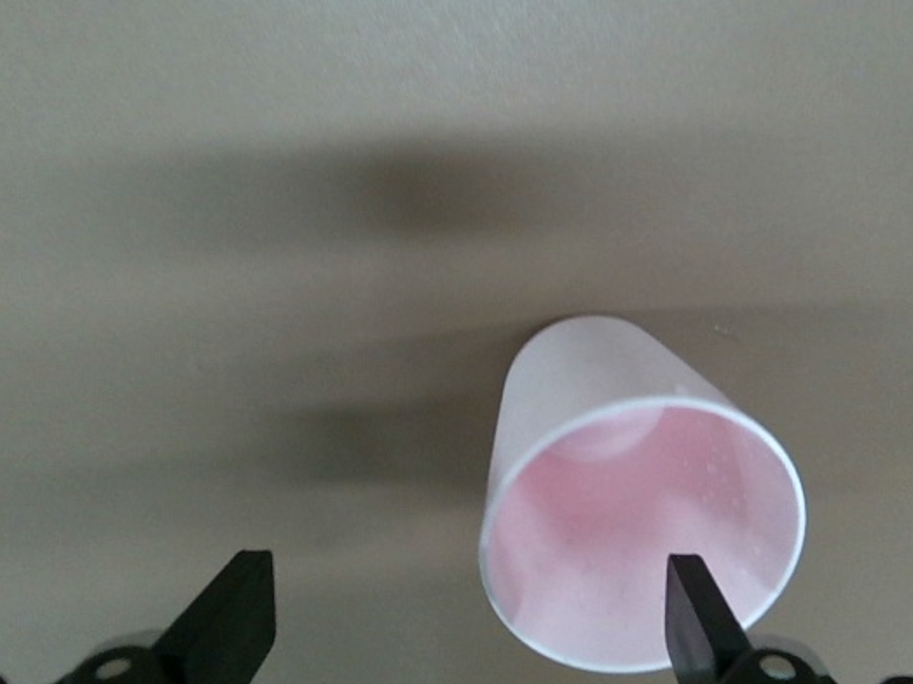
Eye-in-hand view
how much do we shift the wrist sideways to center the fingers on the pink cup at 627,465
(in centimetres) right: 5cm
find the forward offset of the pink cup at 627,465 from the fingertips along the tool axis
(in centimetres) about 7cm
